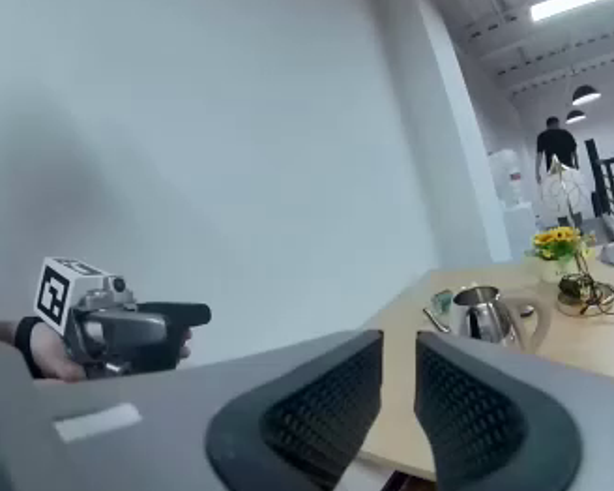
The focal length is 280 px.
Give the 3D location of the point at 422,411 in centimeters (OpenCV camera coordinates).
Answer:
(4.1, 6.8, 10.1)

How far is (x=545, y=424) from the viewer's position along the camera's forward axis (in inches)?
1.76

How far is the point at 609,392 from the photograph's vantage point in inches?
1.74

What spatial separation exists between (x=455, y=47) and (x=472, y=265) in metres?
2.782

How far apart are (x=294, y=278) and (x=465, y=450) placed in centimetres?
80.2

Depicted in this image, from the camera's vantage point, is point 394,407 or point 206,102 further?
point 206,102

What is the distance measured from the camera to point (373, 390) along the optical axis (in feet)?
0.351

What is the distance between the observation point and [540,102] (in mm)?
3428

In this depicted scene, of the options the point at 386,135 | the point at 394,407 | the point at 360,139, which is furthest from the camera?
the point at 386,135

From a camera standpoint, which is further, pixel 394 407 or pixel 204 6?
pixel 204 6

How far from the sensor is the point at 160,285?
65.1 centimetres

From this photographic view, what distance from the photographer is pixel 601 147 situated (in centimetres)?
271.3

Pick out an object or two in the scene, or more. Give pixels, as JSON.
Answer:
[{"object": "small white strip", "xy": [100, 424]}]

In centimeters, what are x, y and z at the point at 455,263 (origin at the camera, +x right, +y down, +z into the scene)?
(84.2, 12.6, 148.1)

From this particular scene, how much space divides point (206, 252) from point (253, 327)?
8.80 inches

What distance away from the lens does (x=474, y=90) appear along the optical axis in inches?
109.70

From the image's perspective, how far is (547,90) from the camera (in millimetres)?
3272

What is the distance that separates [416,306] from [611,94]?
17.076 feet
